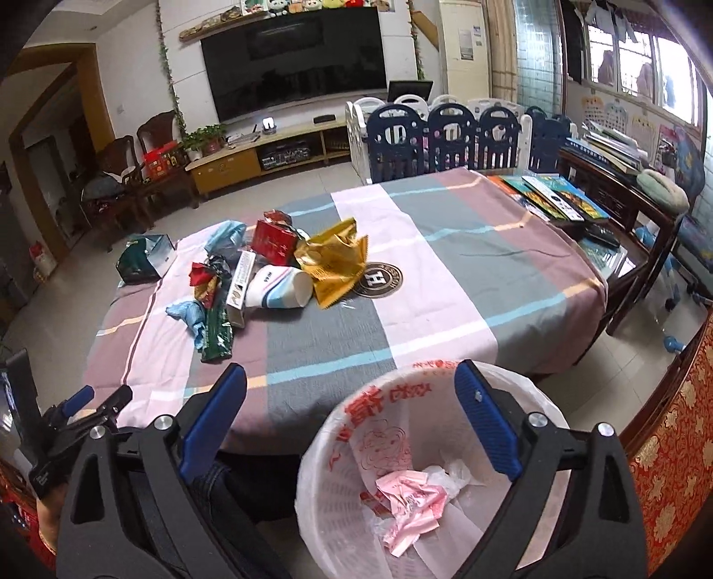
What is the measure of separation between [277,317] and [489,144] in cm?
182.3

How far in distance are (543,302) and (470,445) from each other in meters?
0.24

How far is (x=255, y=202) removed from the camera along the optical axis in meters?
1.95

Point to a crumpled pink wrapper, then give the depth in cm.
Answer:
[412,501], 27.5 cm

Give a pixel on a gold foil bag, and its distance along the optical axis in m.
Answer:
(339,263), 0.400 m

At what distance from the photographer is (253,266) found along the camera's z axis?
429 mm

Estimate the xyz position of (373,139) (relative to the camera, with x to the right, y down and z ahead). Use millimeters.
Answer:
(116, -868, 1424)

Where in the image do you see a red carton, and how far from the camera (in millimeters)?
(273, 243), 444 millimeters

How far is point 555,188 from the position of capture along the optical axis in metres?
0.55

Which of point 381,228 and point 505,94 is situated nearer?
point 381,228

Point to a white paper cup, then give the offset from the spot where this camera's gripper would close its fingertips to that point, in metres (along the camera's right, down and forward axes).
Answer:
[279, 287], offset (-0.104, -0.038, 0.245)

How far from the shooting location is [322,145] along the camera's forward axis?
7.104 feet

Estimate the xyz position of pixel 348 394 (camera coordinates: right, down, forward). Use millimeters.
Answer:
(-6, 115, 286)

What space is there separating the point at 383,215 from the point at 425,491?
0.50 m

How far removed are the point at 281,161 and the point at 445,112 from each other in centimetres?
143.3

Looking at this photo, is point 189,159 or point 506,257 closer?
point 506,257

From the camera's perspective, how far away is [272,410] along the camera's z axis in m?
0.28

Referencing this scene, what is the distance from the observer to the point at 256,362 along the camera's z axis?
0.33 metres

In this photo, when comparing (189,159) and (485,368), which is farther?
(189,159)

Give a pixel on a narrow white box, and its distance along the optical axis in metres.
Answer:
(241, 287), 0.380 metres

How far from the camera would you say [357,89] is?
7.060 feet

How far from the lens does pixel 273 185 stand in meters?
2.14
